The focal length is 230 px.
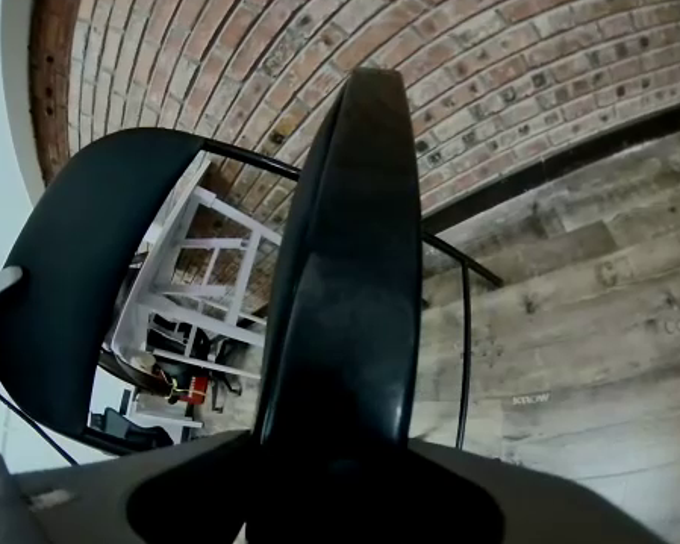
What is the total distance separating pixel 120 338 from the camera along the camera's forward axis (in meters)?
0.326

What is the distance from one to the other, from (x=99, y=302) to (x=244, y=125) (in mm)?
579

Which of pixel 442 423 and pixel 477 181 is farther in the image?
pixel 477 181

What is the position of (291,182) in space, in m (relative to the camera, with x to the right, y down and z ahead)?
(-0.148, -0.287, 0.718)

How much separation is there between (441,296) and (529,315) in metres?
0.266

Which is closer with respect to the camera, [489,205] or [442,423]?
[442,423]

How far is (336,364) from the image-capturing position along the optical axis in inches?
2.85

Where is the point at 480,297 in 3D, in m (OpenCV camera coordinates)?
(0.406, 0.061, 0.618)

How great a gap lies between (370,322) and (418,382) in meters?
0.663

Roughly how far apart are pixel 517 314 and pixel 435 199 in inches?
16.79

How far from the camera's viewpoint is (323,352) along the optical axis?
0.073 metres

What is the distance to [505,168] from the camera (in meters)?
0.617

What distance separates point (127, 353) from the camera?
389 mm

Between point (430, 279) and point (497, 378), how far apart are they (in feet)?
1.236

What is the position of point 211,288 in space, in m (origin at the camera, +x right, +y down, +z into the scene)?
(-0.326, 0.034, 0.533)

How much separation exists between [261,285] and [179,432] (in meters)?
2.080

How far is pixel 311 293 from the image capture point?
0.081m

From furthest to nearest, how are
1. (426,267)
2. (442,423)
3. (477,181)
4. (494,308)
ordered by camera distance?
(426,267) > (477,181) > (494,308) > (442,423)

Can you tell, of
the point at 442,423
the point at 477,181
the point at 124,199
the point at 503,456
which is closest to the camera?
the point at 124,199

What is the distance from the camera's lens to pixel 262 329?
59.28 inches

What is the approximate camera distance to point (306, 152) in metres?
0.635

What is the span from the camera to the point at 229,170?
2.192ft
